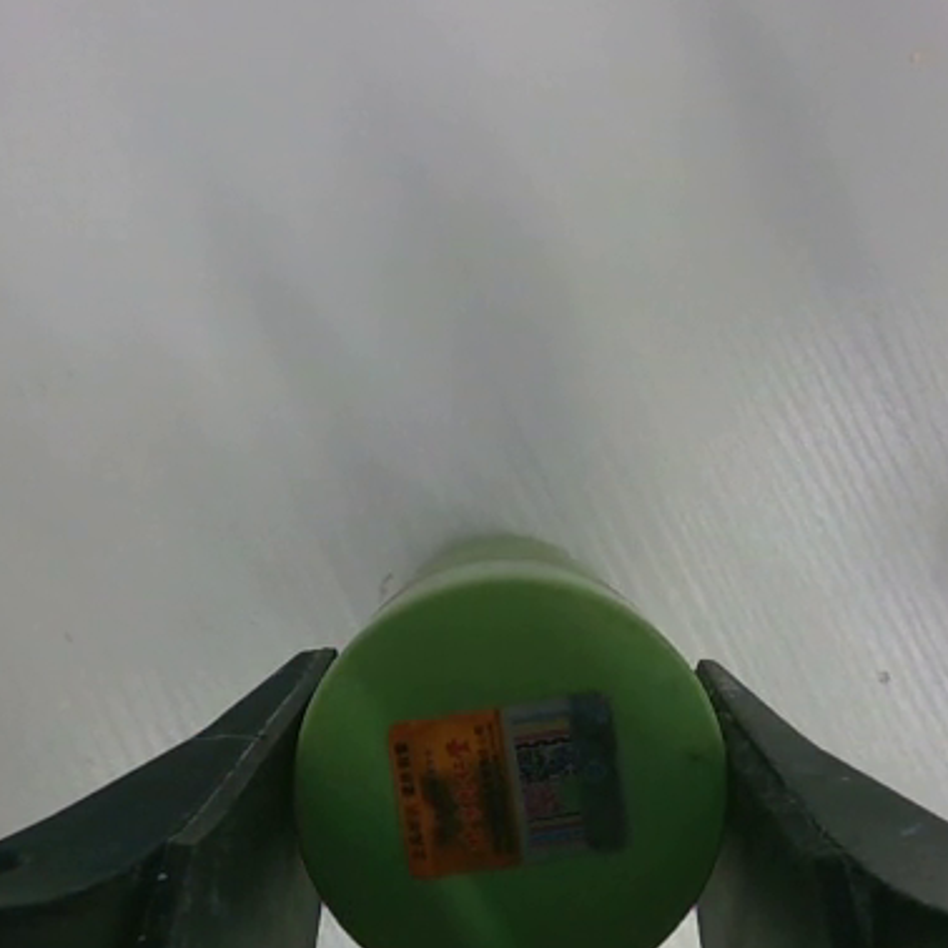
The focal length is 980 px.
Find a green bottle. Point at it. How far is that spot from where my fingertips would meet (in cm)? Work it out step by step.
Where the fingertips would meet: at (508, 687), depth: about 14.9 cm
Green bottle: at (507, 773), depth: about 10.8 cm
Ahead = object depth - fingertip depth = 10.8 - 14.9 = -4.1 cm
Right of the fingertips: about 0.0 cm
Down from the fingertips: about 0.4 cm
Total distance = sqrt(ahead^2 + right^2 + down^2) = sqrt((-4.1)^2 + 0.0^2 + 0.4^2) = 4.1 cm
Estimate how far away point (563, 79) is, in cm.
20.5
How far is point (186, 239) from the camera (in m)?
0.205
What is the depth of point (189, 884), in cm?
8.0
